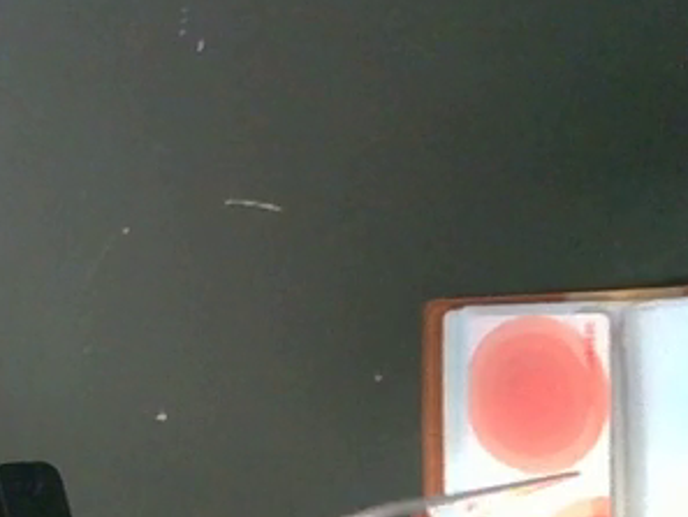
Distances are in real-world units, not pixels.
The vector from the point at (476,45) to the point at (503,272) has a length of 8.8 cm.
Measured from the camera, the point at (332,457) is 39.1 cm away.
The z-distance from the camera to the point at (415,193) is 37.1 cm.
Of the point at (677,511) and the point at (174,156), the camera is farther from the point at (174,156).
The distance from the point at (677,511) to the point at (174,156) is 31.6 cm.
The point at (503,272) appears at a camera distance of 34.0 cm.
